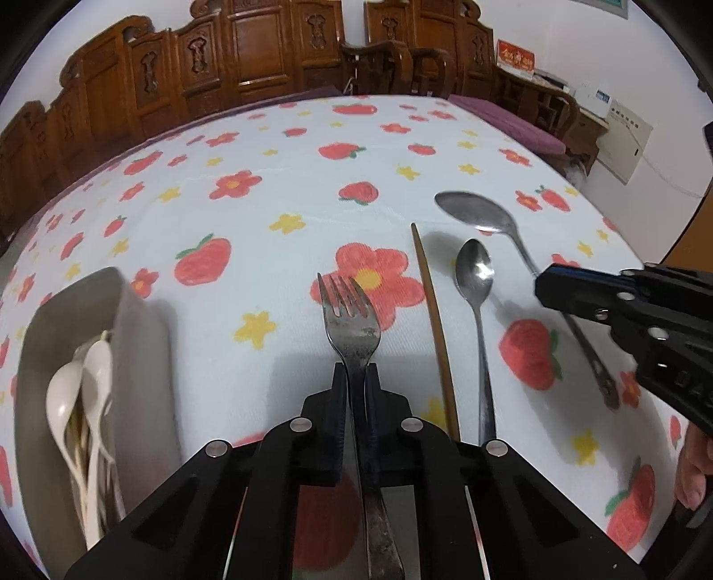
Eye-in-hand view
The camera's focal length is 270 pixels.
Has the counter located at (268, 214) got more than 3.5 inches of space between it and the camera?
Yep.
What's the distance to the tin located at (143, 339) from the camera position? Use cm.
The tin located at (143, 339) has a depth from the camera of 11.0 centimetres.
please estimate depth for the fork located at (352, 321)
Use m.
Measured from the camera, the fork located at (352, 321) is 0.149 metres away.
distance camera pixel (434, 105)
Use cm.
From the lens, pixel (434, 105) is about 44.4 centimetres away.
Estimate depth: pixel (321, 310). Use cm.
Pixel (321, 310) sits 16.1 centimetres from the camera.
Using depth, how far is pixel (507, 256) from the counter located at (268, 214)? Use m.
The Euclidean distance from pixel (507, 256) to the counter located at (268, 214) measures 0.199 metres.
